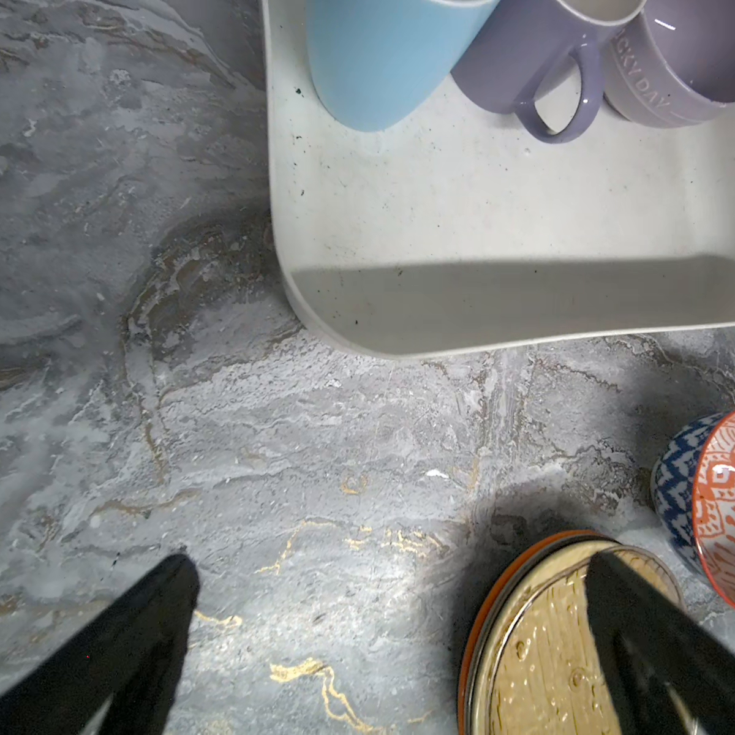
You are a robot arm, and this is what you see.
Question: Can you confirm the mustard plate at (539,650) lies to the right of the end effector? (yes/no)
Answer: yes

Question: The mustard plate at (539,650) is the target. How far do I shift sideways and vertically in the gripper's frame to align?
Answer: It's 82 mm right and 157 mm down in the gripper's frame.

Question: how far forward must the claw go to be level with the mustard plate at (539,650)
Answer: 71 mm along the approach axis.

